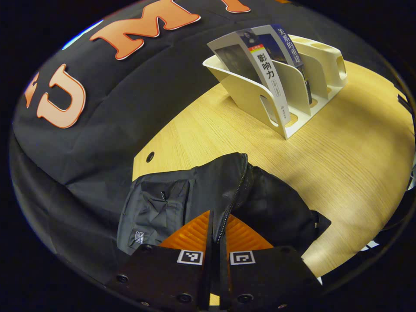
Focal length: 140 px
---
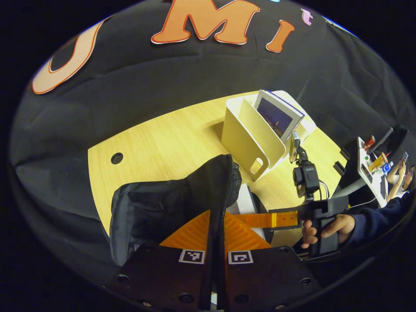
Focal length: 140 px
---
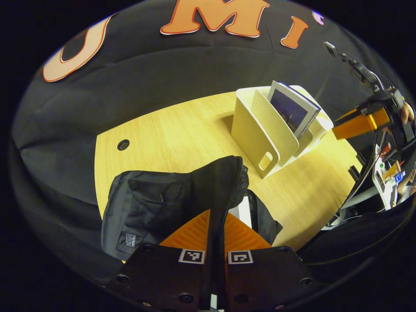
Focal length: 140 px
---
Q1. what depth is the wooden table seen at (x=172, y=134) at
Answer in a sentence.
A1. The image puts the wooden table seen at (x=172, y=134) at a depth of 50.6 cm.

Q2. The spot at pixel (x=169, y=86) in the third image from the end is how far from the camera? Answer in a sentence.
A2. The z-distance from the camera to the spot at pixel (x=169, y=86) in the third image from the end is 50.9 cm.

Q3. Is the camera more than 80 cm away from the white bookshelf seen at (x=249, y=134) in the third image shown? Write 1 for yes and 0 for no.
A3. 0

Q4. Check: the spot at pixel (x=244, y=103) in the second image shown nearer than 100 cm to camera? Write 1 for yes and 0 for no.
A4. 1

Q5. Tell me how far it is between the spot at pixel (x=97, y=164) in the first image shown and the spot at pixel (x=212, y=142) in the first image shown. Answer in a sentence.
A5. The straight-line distance between the spot at pixel (x=97, y=164) in the first image shown and the spot at pixel (x=212, y=142) in the first image shown is 64.8 cm.

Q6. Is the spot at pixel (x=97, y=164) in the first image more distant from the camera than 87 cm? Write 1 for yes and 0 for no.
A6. 0

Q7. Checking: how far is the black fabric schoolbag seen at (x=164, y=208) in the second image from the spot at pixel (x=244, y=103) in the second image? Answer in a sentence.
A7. The straight-line distance between the black fabric schoolbag seen at (x=164, y=208) in the second image and the spot at pixel (x=244, y=103) in the second image is 44.8 cm.

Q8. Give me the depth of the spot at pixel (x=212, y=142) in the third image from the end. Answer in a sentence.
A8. The camera depth at the spot at pixel (x=212, y=142) in the third image from the end is 38.9 cm.

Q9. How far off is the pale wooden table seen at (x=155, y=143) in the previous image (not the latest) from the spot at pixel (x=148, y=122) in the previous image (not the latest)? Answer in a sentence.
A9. The spot at pixel (x=148, y=122) in the previous image (not the latest) and the pale wooden table seen at (x=155, y=143) in the previous image (not the latest) sit about 15.0 cm from each other.

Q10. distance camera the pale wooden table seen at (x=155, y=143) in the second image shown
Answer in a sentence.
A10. Along the camera's viewing axis, the pale wooden table seen at (x=155, y=143) in the second image shown is 51.6 cm out.

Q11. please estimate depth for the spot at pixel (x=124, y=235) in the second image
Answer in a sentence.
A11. Relative to the camera, the spot at pixel (x=124, y=235) in the second image sits at a depth of 25.1 cm.

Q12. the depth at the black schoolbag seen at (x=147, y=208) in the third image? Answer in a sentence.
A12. Measured from the camera, the black schoolbag seen at (x=147, y=208) in the third image is 30.5 cm away.

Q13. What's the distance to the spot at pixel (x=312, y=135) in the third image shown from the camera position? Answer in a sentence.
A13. The camera is separated from the spot at pixel (x=312, y=135) in the third image shown by 34.6 cm.

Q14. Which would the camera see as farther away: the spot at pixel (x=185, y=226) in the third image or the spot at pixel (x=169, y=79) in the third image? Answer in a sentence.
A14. Measured from the camera, the farther of the spot at pixel (x=185, y=226) in the third image and the spot at pixel (x=169, y=79) in the third image is the spot at pixel (x=169, y=79) in the third image.

